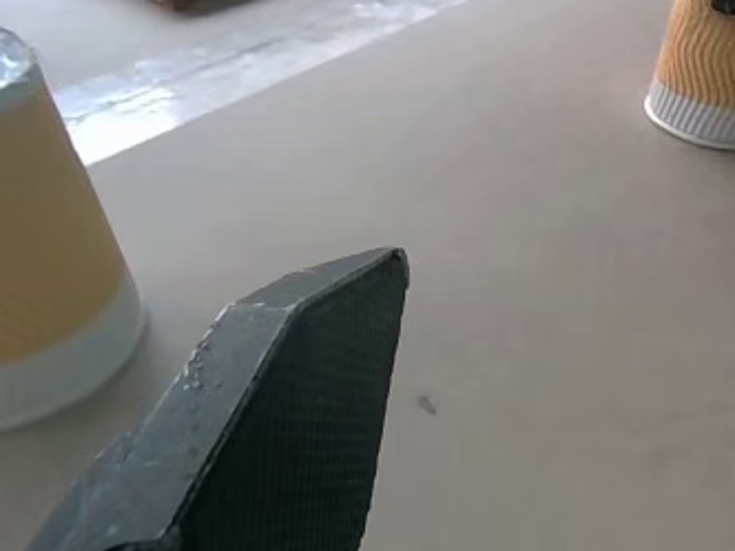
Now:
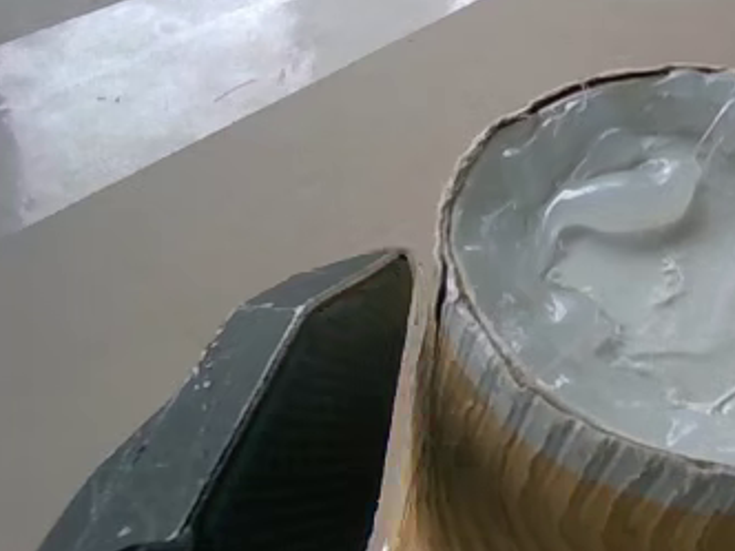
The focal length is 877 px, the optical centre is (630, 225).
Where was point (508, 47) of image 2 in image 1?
[263, 122]
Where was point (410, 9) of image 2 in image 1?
[196, 106]
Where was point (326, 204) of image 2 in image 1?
[127, 212]
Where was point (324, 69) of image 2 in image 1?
[131, 143]
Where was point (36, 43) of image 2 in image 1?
out of view
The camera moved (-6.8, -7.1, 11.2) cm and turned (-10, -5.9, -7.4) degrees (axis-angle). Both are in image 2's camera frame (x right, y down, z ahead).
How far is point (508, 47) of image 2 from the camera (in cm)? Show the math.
Same point in image 1: (263, 122)
Lens distortion: small
With the camera's turn undone = (263, 122) rotated by (10, 5.9, 7.4) degrees = (379, -73)
Parallax in x = 379 - 508 = -129 px
Pixels from centre = 379 - 630 = -251 px
Depth = (focal length * move right - pixels from centre * move ahead) / parallax = (877 * (-6.8) - (-251) * 11.2) / (-129) = (-5963.6 - (-2811.2)) / (-129) = -3152.4 / (-129) = 24.4 cm
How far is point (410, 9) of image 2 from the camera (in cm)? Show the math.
Same point in image 1: (196, 106)
Lens distortion: small
With the camera's turn undone = (196, 106) rotated by (10, 5.9, 7.4) degrees = (315, -96)
Parallax in y = -96 - 9 = -105 px
Pixels from centre = -96 - 225 = -321 px
Depth = (focal length * move down - pixels from centre * move ahead) / parallax = (877 * (-7.1) - (-321) * 11.2) / (-105) = (-6226.7 - (-3595.2)) / (-105) = -2631.5 / (-105) = 25.1 cm
